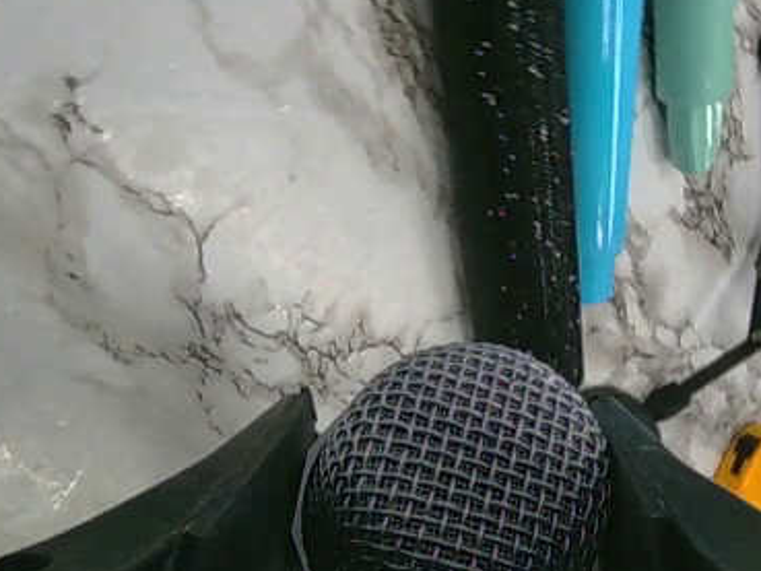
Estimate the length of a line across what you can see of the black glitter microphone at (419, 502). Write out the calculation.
Physical size ≈ 4.6 cm
Edge pixels: (303, 479), (598, 539)
Apparent size = √((598 - 303)² + (539 - 479)²) = 301 px
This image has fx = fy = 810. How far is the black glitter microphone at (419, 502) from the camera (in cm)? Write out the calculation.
Depth = focal length · physical size / apparent size = 810 · 4.6 / 301 = 12.4 cm
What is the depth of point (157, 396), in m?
0.236
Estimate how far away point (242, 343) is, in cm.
25.0
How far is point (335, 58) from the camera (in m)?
0.244
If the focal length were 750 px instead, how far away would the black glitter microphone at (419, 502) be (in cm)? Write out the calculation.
Depth = focal length · physical size / apparent size = 750 · 4.6 / 301 = 11.5 cm
